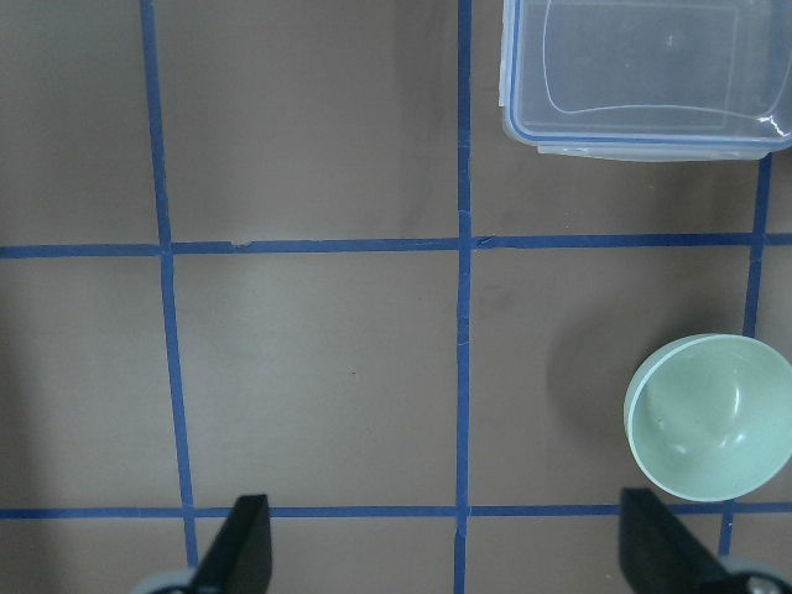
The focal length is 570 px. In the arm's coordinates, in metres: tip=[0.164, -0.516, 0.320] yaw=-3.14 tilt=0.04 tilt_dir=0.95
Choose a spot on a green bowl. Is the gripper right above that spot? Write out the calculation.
Green bowl: at (708, 402)
Where the gripper would land: (423, 317)
Offset right in the image: about 0.241 m
Offset up in the image: about -0.077 m
Image right, in the arm's axes = (cos(yaw), sin(yaw)) = (cos(-3.14), sin(-3.14)) = (-1.000, -0.002)
Image up, in the arm's axes = (-sin(yaw), cos(yaw)) = (0.002, -1.000)
Move = offset right * image right + offset up * image up = 0.241 * (-1.000, -0.002) + (-0.077) * (0.002, -1.000) = (-0.241, 0.077) m
New position = tip + move = (0.164, -0.516) + (-0.241, 0.077) = (-0.077, -0.439) m
Distance to move = sqrt((-0.241)^2 + 0.077^2) = 0.253 m
Lined up (within 0.02 m)? 0.253 >= 0.02, so no
